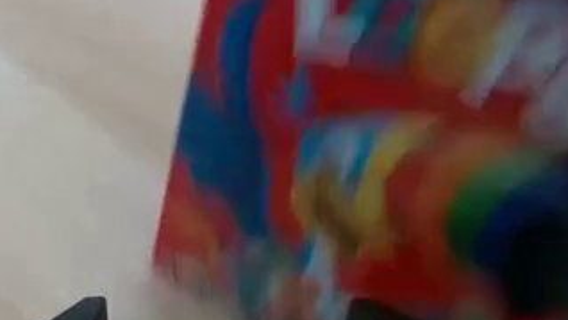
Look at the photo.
How far off is pixel (222, 265) from pixel (356, 295)? In centimetres, please. Just the number.
3.3
Distance from camera: which is greater, pixel (356, 295) or pixel (59, 77)?
pixel (59, 77)
Give me the depth of pixel (149, 67). In centimetres, please. Just the number.
19.3
Let me check the distance from pixel (458, 274) to pixel (140, 286). In centimetres, please. Just the number.
7.9
How far is pixel (74, 172) from pixel (59, 77)? In centimetres, please. Just the number.
3.9
